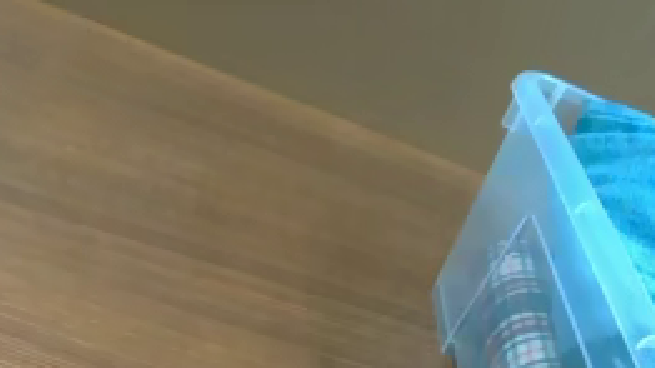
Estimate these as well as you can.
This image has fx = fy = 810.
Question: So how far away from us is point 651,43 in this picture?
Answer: Around 61.2 cm.

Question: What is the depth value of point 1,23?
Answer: I'd say 53.9 cm.

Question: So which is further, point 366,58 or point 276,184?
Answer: That's point 366,58.

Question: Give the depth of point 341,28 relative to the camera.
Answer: Close to 60.7 cm.

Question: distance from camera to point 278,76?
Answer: The camera is 62.7 cm from point 278,76.

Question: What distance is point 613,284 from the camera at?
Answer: I'd estimate 28.0 cm.

